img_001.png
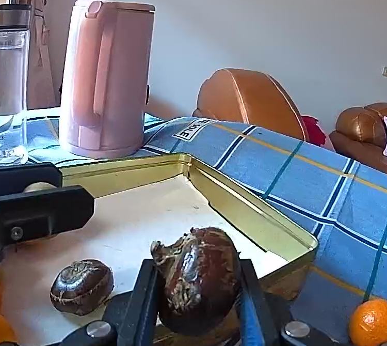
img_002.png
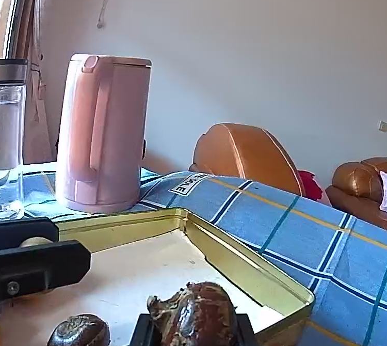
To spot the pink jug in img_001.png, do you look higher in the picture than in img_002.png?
yes
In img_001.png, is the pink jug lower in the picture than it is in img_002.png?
no
